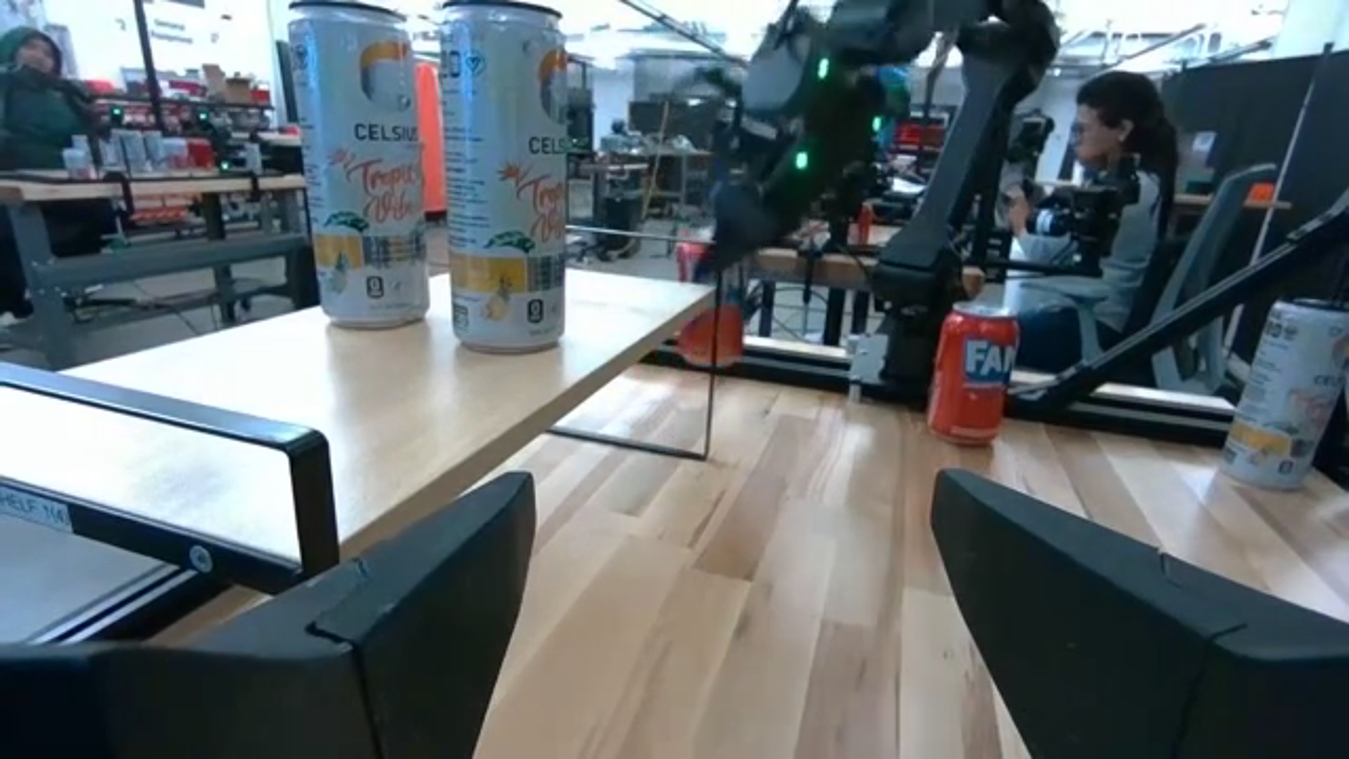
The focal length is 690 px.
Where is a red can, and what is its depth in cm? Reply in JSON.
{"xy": [976, 348], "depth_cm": 61.3}
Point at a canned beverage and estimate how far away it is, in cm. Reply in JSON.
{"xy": [1295, 382], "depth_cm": 52.9}
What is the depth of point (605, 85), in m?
4.032
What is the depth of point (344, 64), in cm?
30.9
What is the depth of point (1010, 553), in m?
0.086
